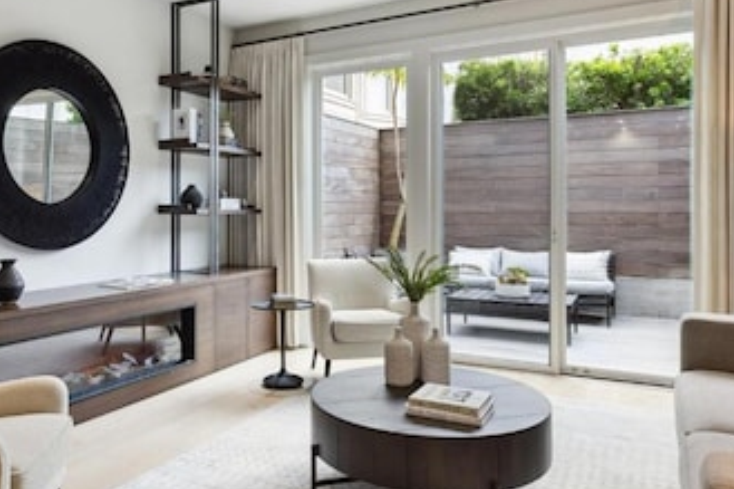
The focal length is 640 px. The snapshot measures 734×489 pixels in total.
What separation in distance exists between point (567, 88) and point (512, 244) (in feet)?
3.69

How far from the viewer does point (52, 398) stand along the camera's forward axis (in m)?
2.08

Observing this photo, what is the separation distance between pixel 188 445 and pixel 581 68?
11.4 ft

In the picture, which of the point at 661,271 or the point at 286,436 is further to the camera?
the point at 661,271

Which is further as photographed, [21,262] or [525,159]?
[525,159]

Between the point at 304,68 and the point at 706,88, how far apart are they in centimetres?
272

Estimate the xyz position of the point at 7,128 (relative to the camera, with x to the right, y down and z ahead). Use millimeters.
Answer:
(-2054, -662, 3423)

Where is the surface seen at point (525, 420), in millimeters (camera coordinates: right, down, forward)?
(535, 613, 2362)

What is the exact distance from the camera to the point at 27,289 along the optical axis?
3.58 meters

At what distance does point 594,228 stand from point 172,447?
121 inches

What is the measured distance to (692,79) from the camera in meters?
4.06

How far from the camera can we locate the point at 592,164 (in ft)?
14.9

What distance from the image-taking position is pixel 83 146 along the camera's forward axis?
3.92 meters

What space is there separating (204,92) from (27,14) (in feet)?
5.17

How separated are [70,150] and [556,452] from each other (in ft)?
10.5

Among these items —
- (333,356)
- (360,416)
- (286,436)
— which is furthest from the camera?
(333,356)

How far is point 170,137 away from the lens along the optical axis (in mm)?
4588

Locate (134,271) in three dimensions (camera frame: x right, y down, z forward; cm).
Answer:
(-165, 19, 439)

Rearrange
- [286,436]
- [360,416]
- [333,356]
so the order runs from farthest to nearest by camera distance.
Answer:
[333,356], [286,436], [360,416]

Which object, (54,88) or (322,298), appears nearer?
(54,88)

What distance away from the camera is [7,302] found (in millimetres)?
3107

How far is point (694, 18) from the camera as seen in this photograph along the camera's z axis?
4000mm

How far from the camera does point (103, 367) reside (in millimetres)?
3607
